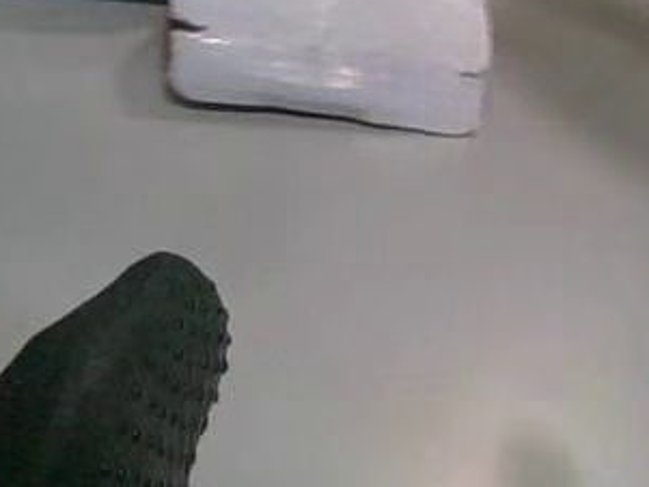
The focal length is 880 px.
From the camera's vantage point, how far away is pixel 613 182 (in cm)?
24.7

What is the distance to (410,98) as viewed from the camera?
0.260 metres

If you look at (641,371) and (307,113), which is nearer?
(641,371)

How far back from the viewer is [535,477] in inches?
6.42

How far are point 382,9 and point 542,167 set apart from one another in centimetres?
7.1

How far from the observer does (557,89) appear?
288 millimetres

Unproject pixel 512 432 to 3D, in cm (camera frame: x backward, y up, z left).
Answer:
(-17.1, -3.7, -3.7)

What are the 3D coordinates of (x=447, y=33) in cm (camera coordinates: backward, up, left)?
(-27.1, 6.6, -3.9)

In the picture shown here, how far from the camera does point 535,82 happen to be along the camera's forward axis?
0.952 feet

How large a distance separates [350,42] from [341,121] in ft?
0.088

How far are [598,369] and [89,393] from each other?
0.459 ft

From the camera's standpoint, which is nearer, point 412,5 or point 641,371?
point 641,371

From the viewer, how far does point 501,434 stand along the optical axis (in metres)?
0.170

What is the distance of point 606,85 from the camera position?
0.294 m

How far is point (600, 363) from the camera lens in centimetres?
18.7

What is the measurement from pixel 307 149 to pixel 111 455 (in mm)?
180

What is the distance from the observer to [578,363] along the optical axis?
0.187m

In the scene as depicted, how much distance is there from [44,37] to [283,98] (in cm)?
8.0

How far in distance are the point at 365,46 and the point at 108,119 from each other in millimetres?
78

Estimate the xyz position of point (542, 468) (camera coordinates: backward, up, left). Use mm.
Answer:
(-165, -43, -42)
